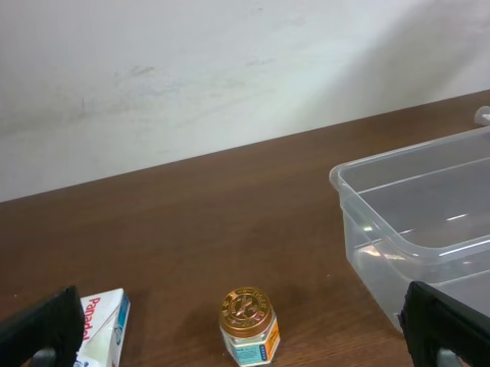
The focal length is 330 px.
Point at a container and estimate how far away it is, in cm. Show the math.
Position in the image: (248, 317)
Endpoints: (222, 331), (276, 322)
Size in pixels = √((276 − 222)² + (331 − 322)²) = 55 px
True size ≈ 4.0 cm
Depth = focal length × true size ÷ size in pixels = 330 × 4.0 ÷ 55 = 24.0 cm
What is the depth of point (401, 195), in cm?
32.2
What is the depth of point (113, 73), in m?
0.541
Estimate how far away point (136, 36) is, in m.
0.523
